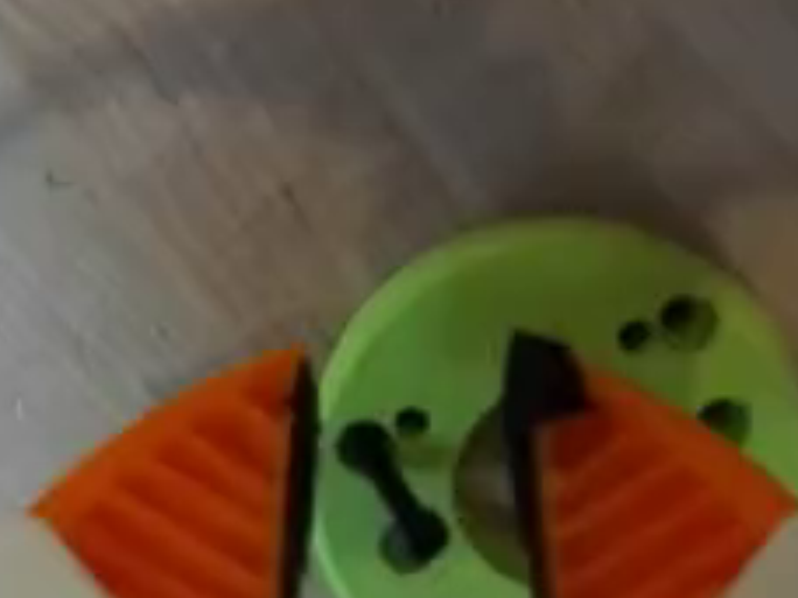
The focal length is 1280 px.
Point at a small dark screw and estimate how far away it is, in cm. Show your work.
Location: (383, 473)
Opposite edges: (353, 421), (428, 560)
Size in the image = sqrt((428 - 353)^2 + (560 - 421)^2) = 158 px
Physical size ≈ 2.8 cm
Depth = focal length * physical size / size in the image = 1280 * 2.8 / 158 = 22.7 cm
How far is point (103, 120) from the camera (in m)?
0.228
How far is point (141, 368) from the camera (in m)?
0.238
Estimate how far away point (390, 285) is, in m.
0.224
